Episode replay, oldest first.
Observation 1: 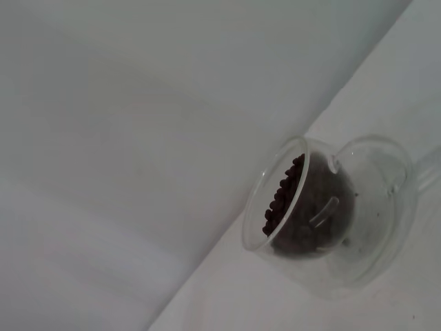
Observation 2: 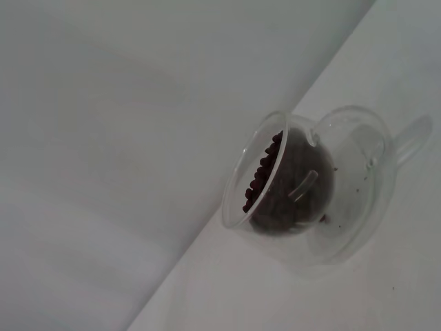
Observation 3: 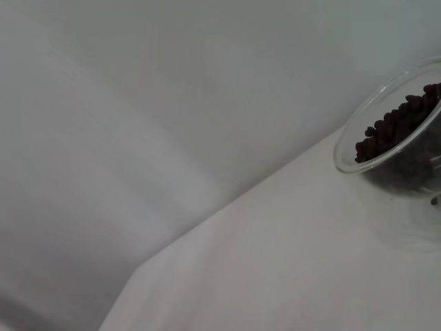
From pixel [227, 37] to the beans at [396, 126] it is 29.3 cm.
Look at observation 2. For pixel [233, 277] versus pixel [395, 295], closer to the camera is pixel [395, 295].
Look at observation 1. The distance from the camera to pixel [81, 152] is 55.2 cm.
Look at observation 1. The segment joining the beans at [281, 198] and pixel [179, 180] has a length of 30.2 cm.
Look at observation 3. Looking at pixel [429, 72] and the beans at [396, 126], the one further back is pixel [429, 72].
